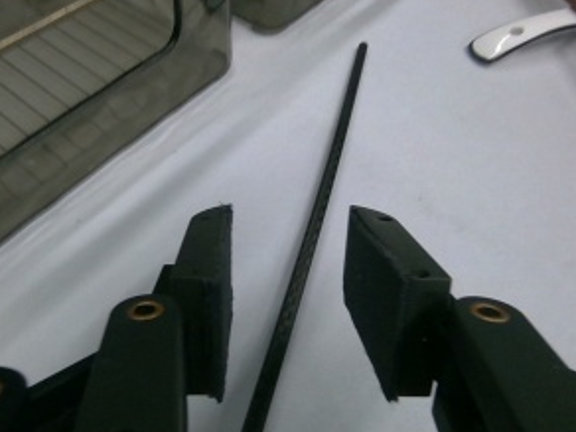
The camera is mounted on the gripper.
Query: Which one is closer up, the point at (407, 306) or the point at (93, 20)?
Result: the point at (407, 306)
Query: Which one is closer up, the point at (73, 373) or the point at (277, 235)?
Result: the point at (73, 373)
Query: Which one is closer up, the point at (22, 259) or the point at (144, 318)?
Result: the point at (144, 318)
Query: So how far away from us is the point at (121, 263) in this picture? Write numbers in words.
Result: fourteen centimetres
